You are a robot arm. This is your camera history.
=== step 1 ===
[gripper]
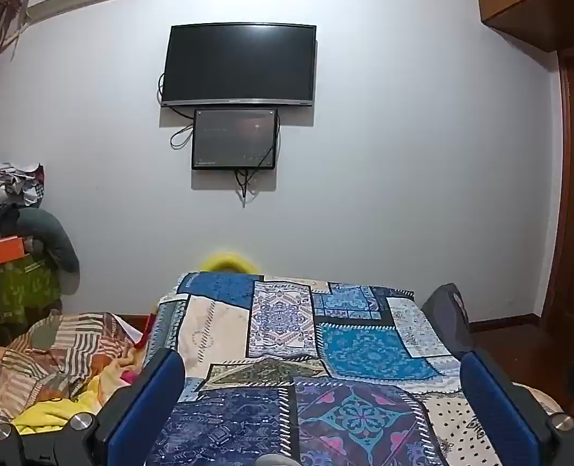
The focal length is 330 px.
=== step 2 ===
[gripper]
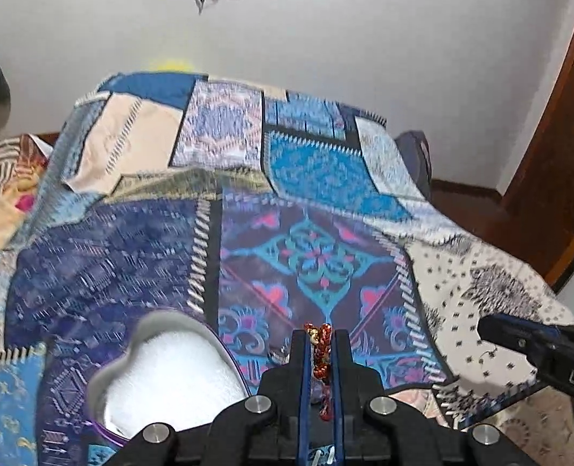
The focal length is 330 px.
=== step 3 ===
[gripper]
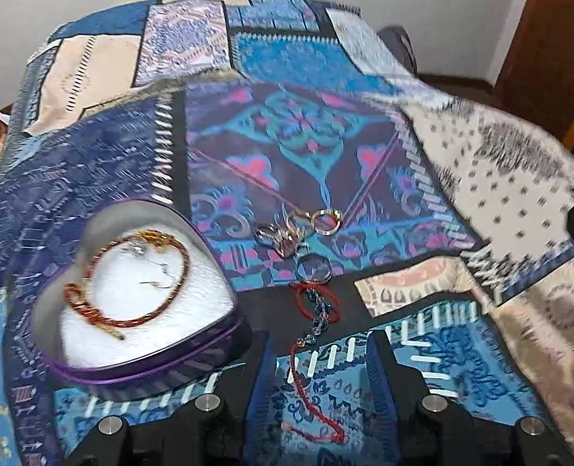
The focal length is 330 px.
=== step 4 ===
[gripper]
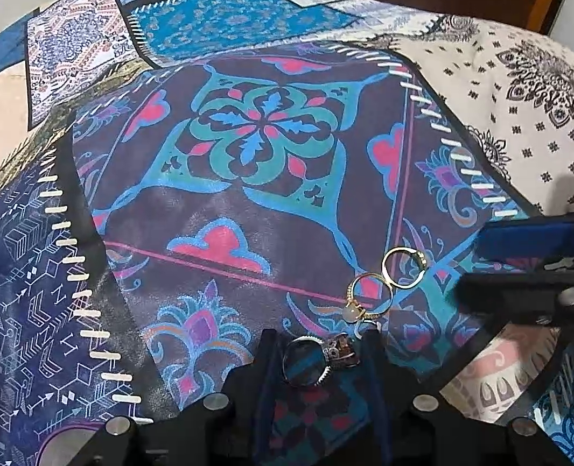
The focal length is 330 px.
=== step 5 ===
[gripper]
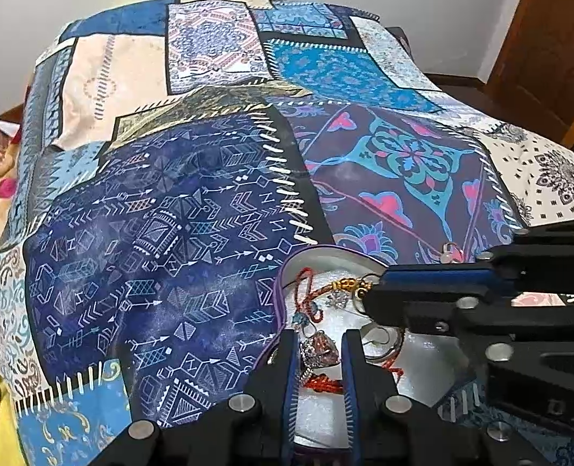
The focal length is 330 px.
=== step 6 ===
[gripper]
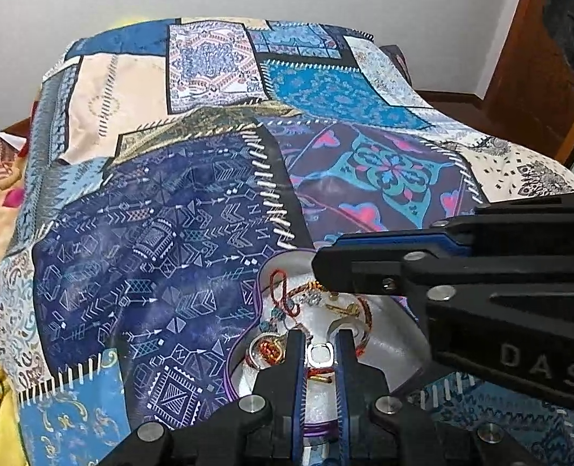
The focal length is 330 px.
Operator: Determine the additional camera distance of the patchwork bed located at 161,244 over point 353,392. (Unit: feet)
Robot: 0.4ft
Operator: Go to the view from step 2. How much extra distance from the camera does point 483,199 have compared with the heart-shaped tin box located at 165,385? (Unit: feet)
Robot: 5.9ft
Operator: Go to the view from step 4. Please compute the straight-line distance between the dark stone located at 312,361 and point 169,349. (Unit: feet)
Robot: 0.2ft
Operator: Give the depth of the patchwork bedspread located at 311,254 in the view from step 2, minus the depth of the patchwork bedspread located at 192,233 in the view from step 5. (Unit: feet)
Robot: 0.4ft
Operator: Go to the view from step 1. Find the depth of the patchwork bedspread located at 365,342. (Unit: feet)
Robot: 2.6ft
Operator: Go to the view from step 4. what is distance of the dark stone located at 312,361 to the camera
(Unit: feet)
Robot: 0.4ft
